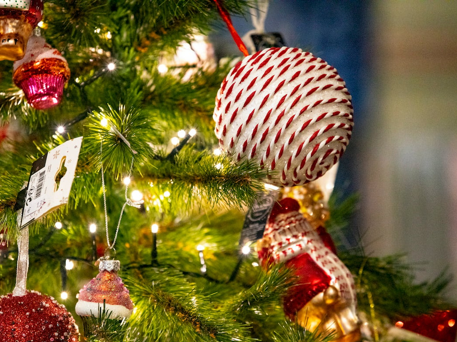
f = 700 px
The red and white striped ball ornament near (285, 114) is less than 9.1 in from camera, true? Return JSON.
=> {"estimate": false}
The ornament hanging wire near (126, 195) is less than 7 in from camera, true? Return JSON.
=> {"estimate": false}
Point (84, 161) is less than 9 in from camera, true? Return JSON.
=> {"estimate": false}
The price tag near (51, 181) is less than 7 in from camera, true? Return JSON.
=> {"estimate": false}
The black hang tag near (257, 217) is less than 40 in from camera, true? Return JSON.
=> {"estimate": true}
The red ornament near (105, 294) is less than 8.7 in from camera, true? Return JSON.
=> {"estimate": false}
